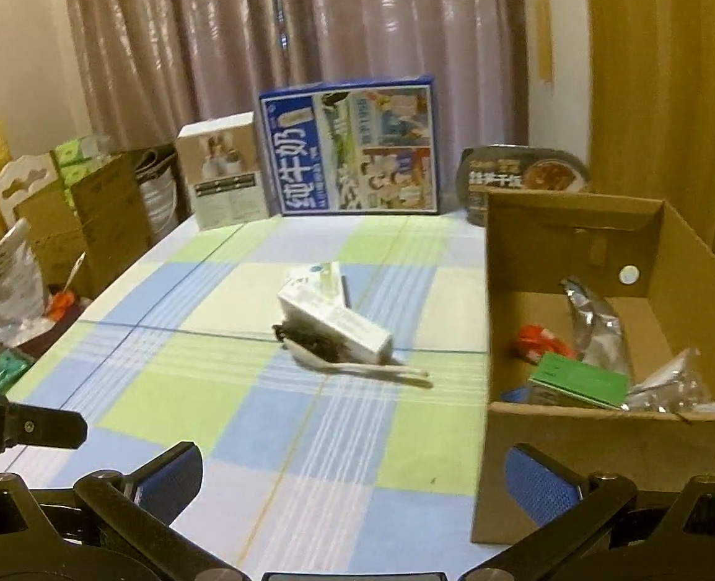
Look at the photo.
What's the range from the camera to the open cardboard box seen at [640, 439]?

7.7in.

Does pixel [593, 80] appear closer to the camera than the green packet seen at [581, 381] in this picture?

No.

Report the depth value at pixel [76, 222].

46.0in.

